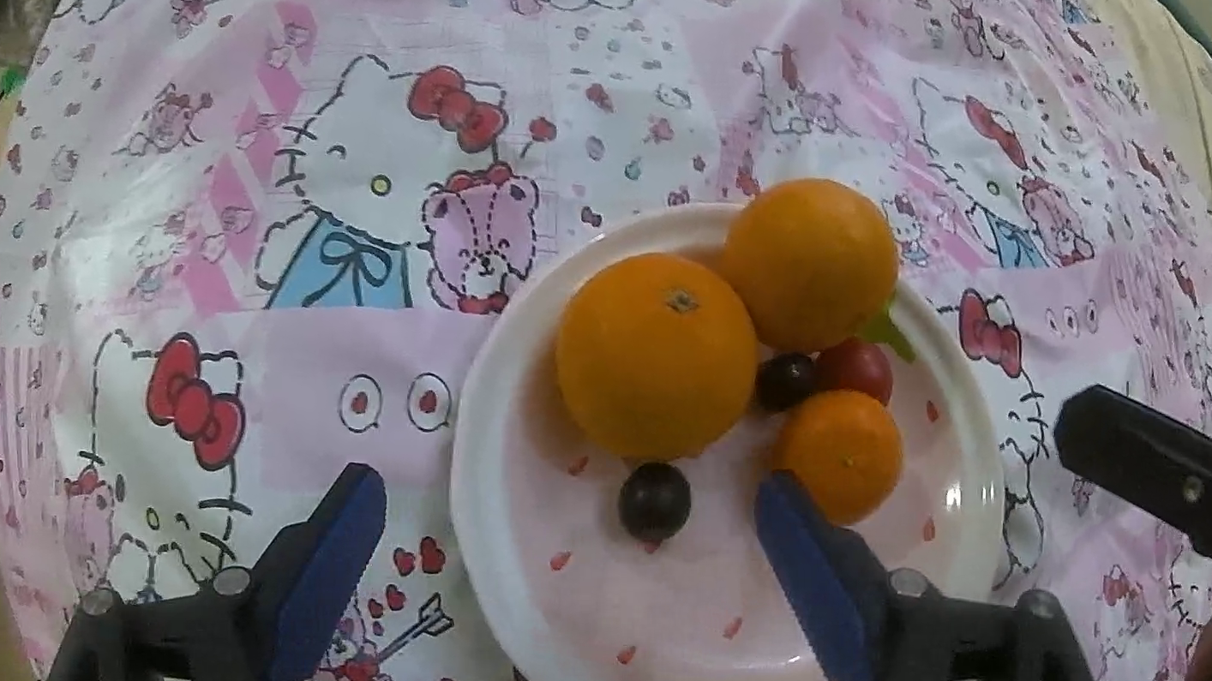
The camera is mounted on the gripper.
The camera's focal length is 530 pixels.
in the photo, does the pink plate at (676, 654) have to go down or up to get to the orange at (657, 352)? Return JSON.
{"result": "up"}

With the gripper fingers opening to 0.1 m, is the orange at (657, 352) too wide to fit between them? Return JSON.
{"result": false}

